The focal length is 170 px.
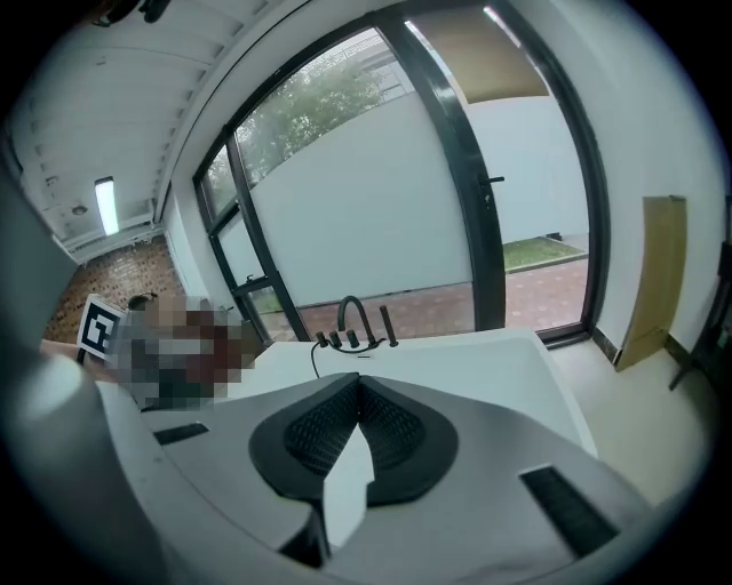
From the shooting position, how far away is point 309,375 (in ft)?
3.183

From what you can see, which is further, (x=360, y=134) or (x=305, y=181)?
(x=305, y=181)

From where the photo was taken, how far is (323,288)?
1386 mm

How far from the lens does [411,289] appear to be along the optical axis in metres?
1.133

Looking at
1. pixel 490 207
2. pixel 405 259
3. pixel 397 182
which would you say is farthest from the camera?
pixel 405 259

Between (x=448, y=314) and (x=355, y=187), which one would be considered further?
(x=448, y=314)

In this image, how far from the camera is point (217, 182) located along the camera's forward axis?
1.384 meters

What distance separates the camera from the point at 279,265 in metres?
1.467

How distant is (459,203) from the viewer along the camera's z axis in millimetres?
831

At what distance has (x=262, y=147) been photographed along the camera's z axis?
41.92 inches

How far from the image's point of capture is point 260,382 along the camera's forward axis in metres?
0.897

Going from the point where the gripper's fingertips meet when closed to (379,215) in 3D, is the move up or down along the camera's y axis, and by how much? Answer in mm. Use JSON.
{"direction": "up", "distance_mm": 520}

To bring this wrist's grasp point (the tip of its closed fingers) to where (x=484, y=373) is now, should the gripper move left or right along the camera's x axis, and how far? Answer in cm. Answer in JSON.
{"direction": "right", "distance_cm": 50.4}

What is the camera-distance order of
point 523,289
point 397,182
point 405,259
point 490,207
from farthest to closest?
1. point 523,289
2. point 405,259
3. point 397,182
4. point 490,207

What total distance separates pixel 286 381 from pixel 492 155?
1.798 metres

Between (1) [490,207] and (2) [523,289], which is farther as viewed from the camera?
(2) [523,289]

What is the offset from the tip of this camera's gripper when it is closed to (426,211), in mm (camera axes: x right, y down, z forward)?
(364, -508, 806)

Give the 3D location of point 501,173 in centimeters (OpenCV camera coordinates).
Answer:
(72.7, -62.4, 66.1)

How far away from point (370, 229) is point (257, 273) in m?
1.292

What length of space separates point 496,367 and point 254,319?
2519mm

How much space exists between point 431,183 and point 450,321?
94.6cm

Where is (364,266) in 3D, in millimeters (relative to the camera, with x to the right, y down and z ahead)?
(1, -166, 1184)

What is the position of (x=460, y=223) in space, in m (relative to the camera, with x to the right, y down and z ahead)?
(0.547, -0.384, 0.870)

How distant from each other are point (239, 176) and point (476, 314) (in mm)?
2220

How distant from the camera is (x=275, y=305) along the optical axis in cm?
188.2

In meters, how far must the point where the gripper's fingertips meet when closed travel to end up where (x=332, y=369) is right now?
0.890

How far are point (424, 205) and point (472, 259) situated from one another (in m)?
0.422
